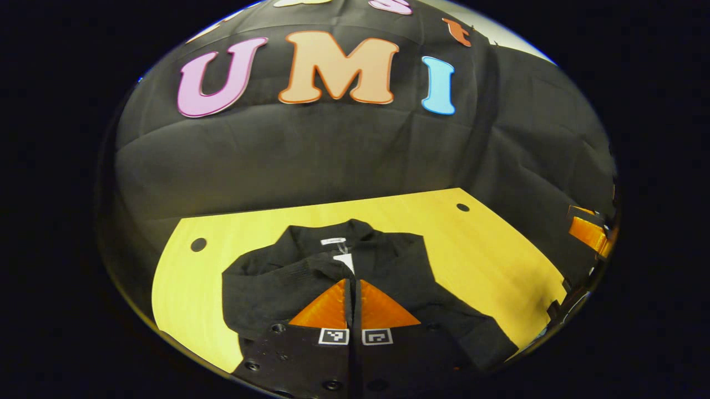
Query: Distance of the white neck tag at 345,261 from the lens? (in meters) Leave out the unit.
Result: 0.317
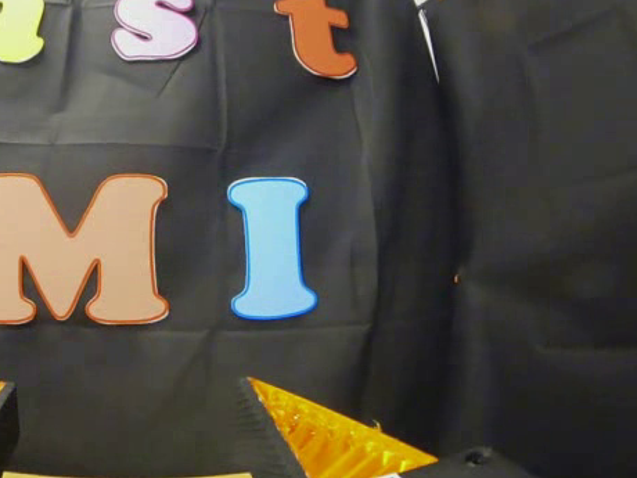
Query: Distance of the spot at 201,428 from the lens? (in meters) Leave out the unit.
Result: 0.733
